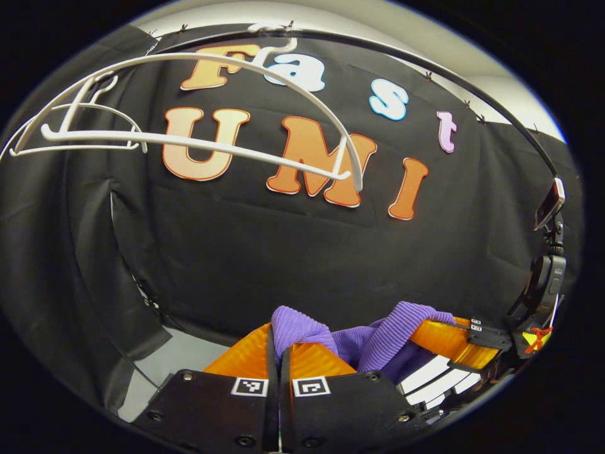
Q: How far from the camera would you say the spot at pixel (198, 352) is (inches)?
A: Approx. 29.8 in.
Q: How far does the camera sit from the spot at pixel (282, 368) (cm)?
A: Approx. 7.4 cm.
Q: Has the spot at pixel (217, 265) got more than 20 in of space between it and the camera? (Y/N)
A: Y.
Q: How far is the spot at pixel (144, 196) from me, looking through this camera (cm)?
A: Approx. 63.3 cm.
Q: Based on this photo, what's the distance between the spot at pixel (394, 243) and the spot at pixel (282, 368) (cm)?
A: Approx. 79.4 cm.
